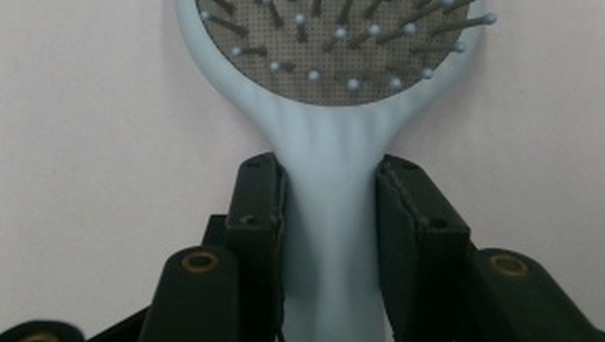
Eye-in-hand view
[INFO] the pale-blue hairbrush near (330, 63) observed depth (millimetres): 80
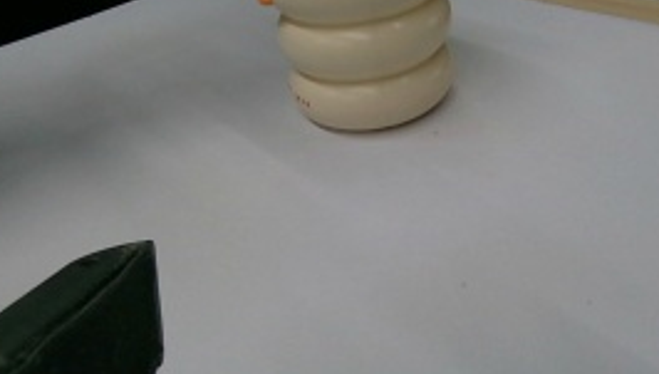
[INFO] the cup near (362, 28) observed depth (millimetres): 285
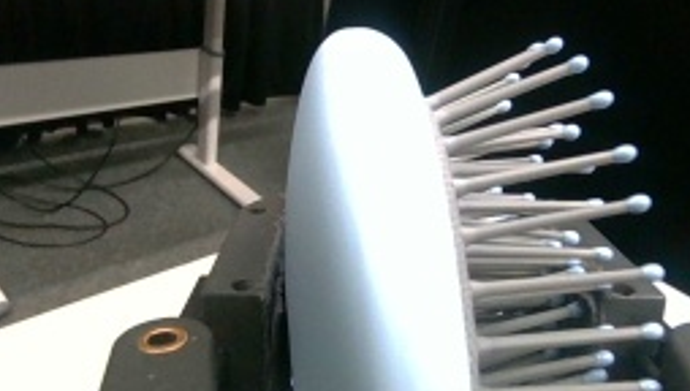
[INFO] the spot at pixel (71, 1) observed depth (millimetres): 1518
